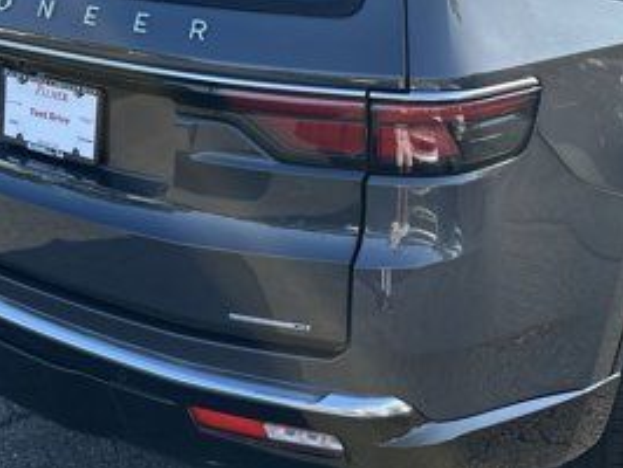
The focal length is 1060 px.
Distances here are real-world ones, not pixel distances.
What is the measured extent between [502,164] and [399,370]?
1.40 feet

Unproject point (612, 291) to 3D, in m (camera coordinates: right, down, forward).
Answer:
(0.66, 0.13, 2.31)

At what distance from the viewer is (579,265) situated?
2.19 m

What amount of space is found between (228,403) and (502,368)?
0.54m

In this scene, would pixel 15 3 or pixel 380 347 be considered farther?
pixel 15 3

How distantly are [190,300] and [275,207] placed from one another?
282 millimetres

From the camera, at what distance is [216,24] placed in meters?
2.01

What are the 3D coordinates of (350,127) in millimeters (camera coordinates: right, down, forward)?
(70, -192, 1900)

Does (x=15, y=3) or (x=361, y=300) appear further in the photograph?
(x=15, y=3)

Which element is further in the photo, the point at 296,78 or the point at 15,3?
the point at 15,3

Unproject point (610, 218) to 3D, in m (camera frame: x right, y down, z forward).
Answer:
(0.64, -0.03, 2.23)

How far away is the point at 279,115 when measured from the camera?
1949 mm

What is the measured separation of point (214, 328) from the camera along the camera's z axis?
2.13 meters

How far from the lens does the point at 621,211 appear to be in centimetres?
226

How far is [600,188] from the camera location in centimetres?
219

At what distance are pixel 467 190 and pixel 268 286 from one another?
1.36 ft

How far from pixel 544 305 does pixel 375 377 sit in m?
0.39

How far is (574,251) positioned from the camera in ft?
7.11

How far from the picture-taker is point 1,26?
237cm

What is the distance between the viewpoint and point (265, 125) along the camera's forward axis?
6.46 ft

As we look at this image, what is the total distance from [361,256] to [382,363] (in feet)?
0.69
